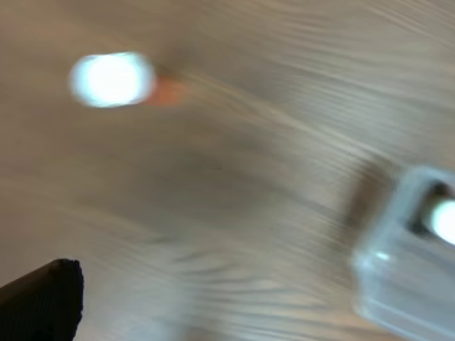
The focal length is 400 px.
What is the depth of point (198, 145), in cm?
39.6
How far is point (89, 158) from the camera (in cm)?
39.5
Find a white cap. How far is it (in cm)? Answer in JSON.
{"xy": [113, 78], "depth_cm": 25.9}
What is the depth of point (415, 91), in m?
0.398
